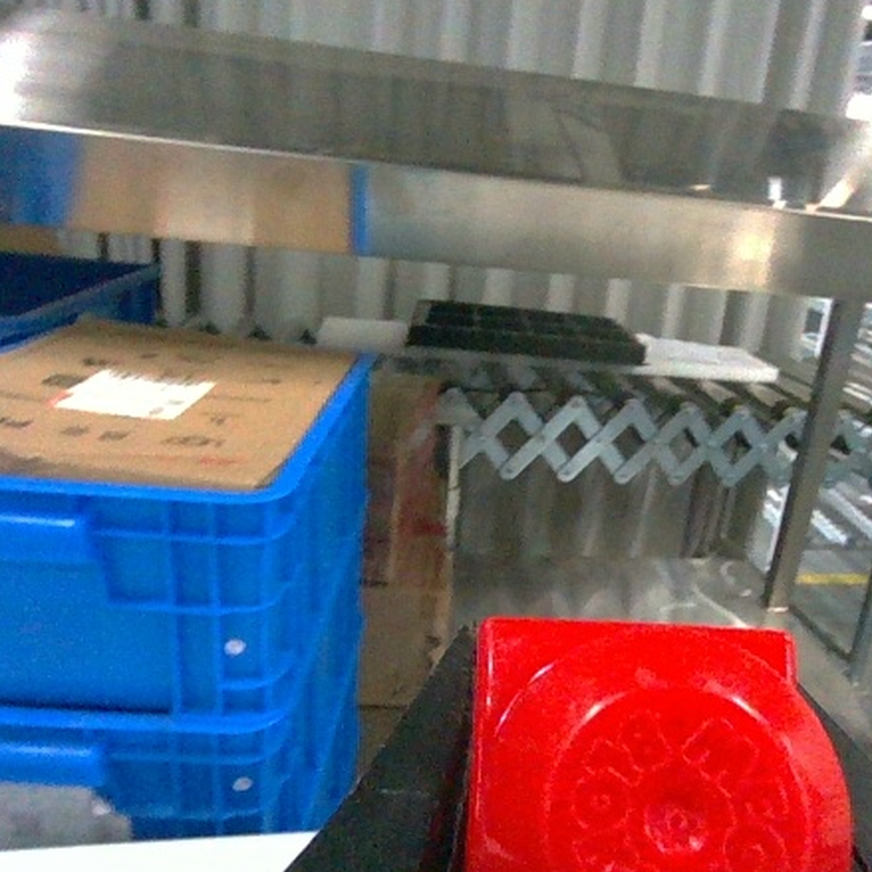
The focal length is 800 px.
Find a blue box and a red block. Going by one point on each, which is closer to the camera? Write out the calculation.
Blue box: pixel (38, 592), depth ≈ 47.3 cm
Red block: pixel (658, 783), depth ≈ 6.3 cm
Comparison: 6.3 < 47.3
Closer: red block
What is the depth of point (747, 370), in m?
1.69
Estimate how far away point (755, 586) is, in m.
1.44
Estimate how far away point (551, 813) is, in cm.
6.1
